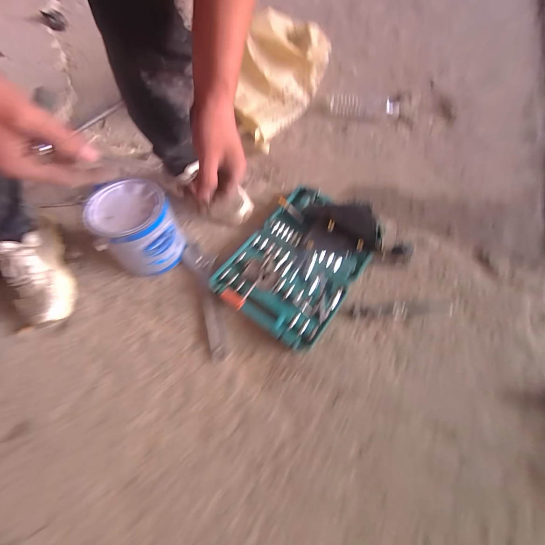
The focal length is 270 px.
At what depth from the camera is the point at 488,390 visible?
0.556 meters

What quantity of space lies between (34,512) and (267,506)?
0.375 m

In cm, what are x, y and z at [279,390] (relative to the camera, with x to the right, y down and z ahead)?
(1.4, 23.2, 53.3)

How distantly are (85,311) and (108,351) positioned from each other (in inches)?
4.77

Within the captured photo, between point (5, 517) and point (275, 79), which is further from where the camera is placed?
point (275, 79)

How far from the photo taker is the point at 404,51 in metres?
1.206

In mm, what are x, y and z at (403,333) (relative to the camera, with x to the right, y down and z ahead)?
(290, 134, 597)

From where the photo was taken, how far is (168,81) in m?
0.468

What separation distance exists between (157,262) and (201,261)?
0.098 meters

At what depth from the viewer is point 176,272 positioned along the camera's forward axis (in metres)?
0.649

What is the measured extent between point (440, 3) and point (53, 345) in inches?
82.00

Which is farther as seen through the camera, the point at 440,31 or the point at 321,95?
the point at 440,31

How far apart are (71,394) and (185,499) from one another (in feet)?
0.953

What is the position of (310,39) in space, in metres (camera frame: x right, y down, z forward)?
(0.113, -0.699, 0.812)

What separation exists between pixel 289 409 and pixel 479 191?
35.06 inches

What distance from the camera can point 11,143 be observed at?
244 millimetres

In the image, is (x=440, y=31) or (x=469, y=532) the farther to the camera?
(x=440, y=31)

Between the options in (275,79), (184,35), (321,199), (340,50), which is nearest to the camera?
(184,35)

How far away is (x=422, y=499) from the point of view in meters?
0.448

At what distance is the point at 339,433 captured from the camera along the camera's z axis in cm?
50.0

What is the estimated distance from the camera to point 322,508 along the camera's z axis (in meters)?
0.448

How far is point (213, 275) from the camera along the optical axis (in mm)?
627

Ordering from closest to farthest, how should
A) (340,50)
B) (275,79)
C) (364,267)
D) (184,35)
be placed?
(184,35), (364,267), (275,79), (340,50)
